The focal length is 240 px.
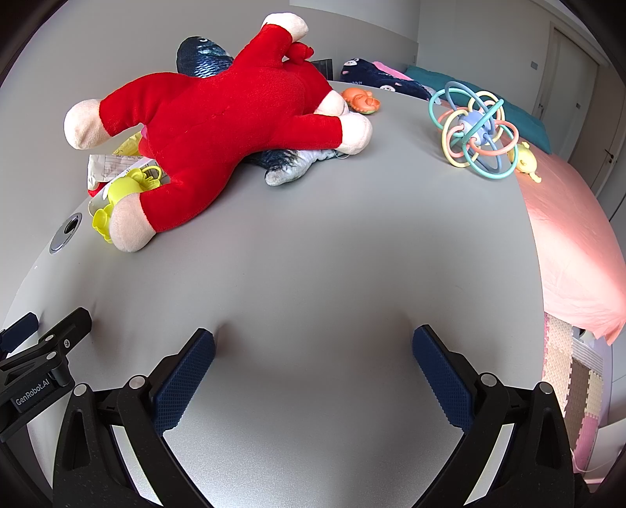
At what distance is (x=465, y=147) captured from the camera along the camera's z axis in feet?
0.615

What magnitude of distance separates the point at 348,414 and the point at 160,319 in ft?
0.364

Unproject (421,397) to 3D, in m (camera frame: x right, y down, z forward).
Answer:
(0.050, 0.062, 0.090)

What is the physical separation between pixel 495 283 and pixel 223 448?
7.06 inches

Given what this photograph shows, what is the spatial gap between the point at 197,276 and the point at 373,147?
20.9 centimetres

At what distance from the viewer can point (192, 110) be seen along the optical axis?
12.0 cm

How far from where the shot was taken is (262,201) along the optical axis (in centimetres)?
17.1

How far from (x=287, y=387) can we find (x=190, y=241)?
0.114 m

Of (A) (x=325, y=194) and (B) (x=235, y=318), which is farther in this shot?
(A) (x=325, y=194)

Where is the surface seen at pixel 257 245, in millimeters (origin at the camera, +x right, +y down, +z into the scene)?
(-34, -11, 145)

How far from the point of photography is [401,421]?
3.31 inches

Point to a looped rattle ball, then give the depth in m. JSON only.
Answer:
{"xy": [475, 133], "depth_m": 0.177}

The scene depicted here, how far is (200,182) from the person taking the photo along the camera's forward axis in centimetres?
14.6

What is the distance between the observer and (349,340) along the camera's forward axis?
10.9cm

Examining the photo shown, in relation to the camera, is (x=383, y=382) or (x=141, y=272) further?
(x=141, y=272)

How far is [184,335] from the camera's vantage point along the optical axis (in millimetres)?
110

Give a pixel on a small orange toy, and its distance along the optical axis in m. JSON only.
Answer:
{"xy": [360, 99], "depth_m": 0.285}

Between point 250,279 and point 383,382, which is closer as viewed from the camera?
point 383,382

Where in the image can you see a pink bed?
(575, 234)

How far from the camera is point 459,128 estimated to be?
0.596 ft

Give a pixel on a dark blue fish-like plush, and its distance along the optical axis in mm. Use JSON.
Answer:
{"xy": [289, 166], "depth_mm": 165}
